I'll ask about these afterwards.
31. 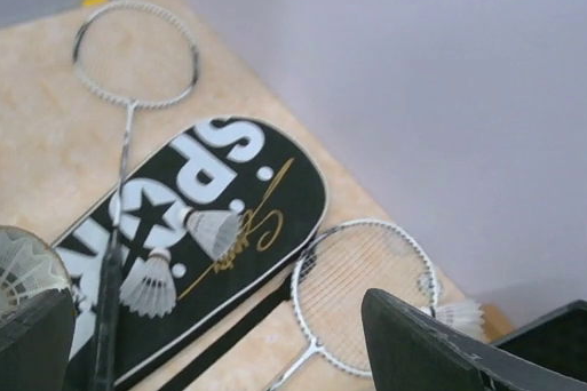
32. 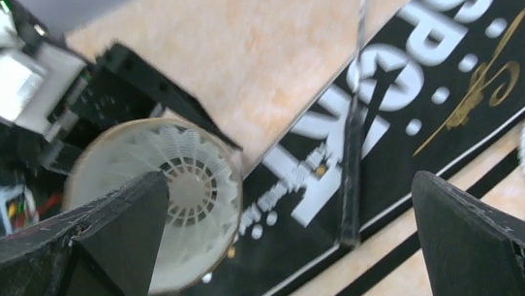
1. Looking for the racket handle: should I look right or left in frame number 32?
right
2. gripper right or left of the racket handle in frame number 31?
right
